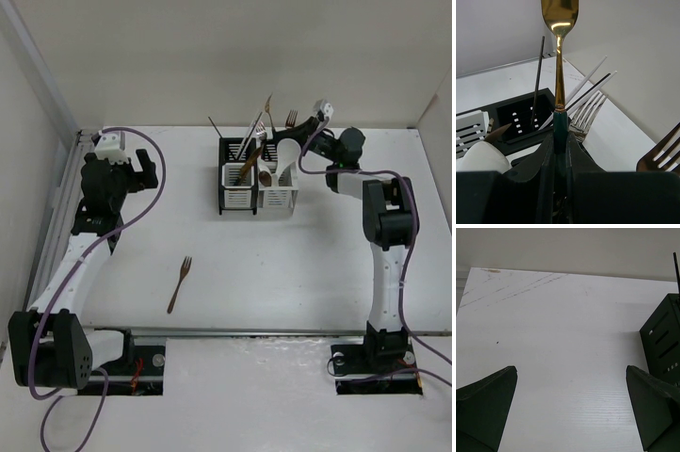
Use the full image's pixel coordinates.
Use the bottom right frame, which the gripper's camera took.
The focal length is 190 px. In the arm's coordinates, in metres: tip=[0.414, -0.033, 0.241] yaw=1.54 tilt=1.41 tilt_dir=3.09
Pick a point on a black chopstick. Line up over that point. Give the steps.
Black chopstick: pixel (677, 277)
Spot straight below the gripper: (557, 420)
Error right in the picture ≈ 0.177 m
Error up in the picture ≈ 0.195 m
Picture right, in the arm's axes = (cos(yaw), sin(yaw)) = (cos(1.54), sin(1.54)) = (0.031, 1.000)
Picture up, in the arm's axes = (-sin(yaw), cos(yaw)) = (-1.000, 0.031)
Move = error right · picture right + error up · picture up = 0.177 · (0.031, 1.000) + 0.195 · (-1.000, 0.031) = (-0.190, 0.183) m
Goal = tip + move = (0.414, -0.033) + (-0.190, 0.183) = (0.224, 0.150) m
Distance to move = √((-0.190)² + 0.183²) = 0.264 m
Lined up before moving (within 0.02 m)? 0.264 ≥ 0.02, so no
